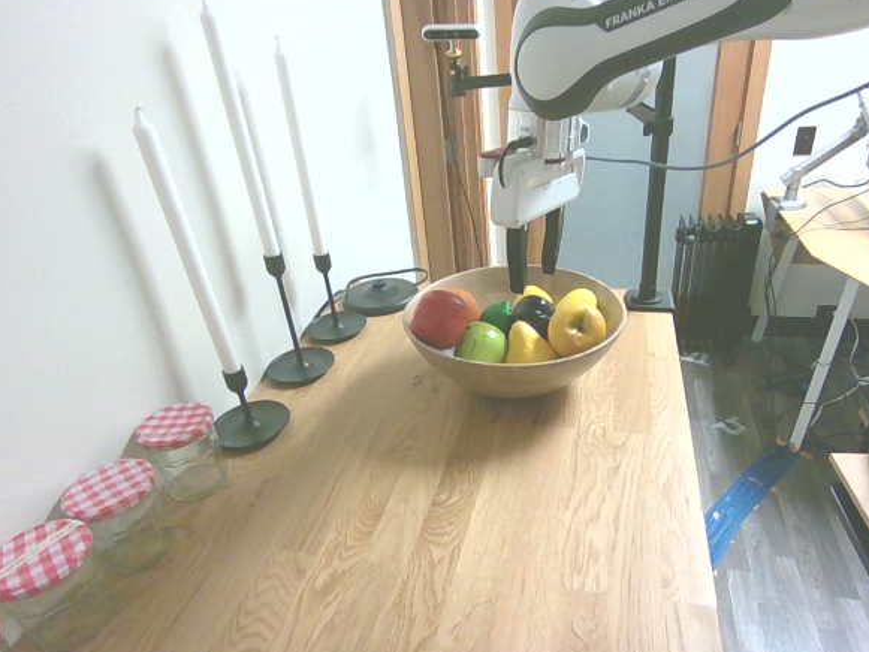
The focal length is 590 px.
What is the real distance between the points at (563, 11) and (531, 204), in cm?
21.9
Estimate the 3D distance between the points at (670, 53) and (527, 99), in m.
0.141
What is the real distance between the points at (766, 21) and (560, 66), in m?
0.169
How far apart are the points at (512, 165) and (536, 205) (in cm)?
7.1
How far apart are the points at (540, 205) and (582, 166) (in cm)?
12.1
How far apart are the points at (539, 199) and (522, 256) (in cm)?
7.2
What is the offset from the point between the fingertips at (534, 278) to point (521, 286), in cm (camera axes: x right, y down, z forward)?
-2.2, 1.4, -4.2
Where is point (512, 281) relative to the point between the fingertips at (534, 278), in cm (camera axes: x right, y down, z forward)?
-3.3, 0.8, -3.8
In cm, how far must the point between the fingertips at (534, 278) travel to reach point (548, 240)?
5.9
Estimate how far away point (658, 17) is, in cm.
48.5
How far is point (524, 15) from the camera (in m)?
0.641
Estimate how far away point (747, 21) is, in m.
0.457
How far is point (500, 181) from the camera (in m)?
0.664
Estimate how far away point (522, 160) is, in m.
0.665
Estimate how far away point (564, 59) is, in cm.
53.3
